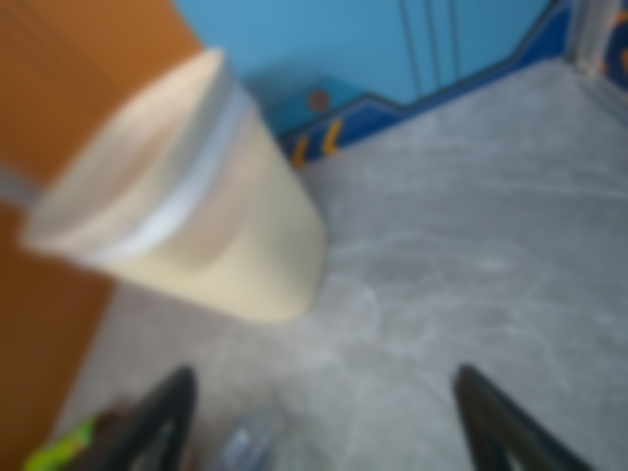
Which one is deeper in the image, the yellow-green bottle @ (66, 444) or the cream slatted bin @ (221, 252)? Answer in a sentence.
Between the cream slatted bin @ (221, 252) and the yellow-green bottle @ (66, 444), the more distant from the lens is the yellow-green bottle.
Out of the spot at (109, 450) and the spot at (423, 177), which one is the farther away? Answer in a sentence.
From the camera's viewpoint, the farther of the spot at (109, 450) and the spot at (423, 177) is the spot at (423, 177).
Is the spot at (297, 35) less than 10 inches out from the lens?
no
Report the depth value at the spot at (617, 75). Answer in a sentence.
The camera sees the spot at (617, 75) at a depth of 15.9 inches.
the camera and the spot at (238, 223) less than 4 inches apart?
no
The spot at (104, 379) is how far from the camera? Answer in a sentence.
From where the picture was taken, the spot at (104, 379) is about 23.4 inches away.
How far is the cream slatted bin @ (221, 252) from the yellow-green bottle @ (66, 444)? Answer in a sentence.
From the cream slatted bin @ (221, 252) to the yellow-green bottle @ (66, 444) it is 18.4 inches.
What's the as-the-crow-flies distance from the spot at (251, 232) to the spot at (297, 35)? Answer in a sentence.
The spot at (297, 35) lies at a distance from the spot at (251, 232) of about 13.8 inches.
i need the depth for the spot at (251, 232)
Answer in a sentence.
From the lens, the spot at (251, 232) is about 11.6 inches away.
